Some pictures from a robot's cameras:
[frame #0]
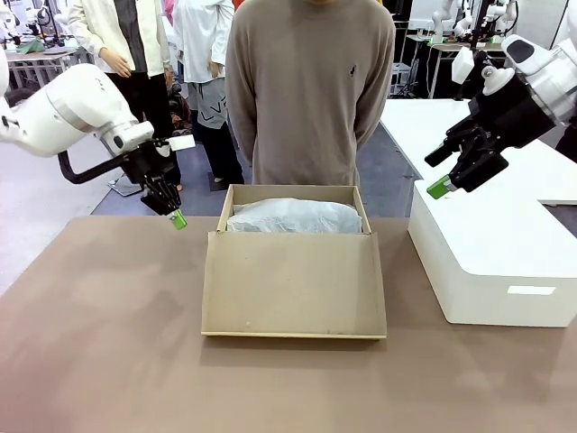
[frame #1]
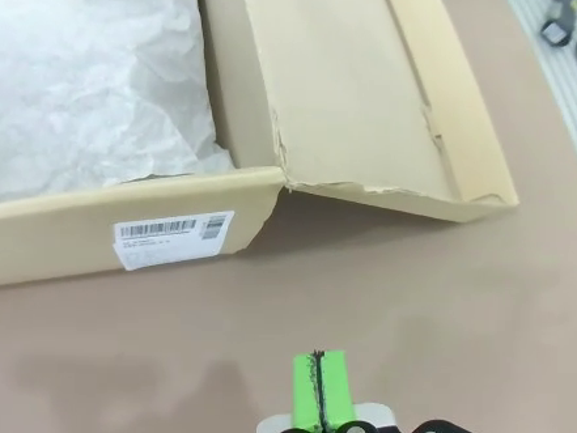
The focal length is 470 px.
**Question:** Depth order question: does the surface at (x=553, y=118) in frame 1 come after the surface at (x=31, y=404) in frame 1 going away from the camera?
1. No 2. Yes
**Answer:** 2

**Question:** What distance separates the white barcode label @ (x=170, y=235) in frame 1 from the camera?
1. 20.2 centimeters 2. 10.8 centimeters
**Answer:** 1

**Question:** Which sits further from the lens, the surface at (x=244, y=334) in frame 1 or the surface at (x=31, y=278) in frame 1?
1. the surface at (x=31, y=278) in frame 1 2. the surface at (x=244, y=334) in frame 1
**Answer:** 2

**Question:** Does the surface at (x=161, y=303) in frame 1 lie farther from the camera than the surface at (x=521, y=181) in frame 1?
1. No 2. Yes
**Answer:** 1

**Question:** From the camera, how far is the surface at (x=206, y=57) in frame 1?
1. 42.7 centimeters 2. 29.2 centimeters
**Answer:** 2

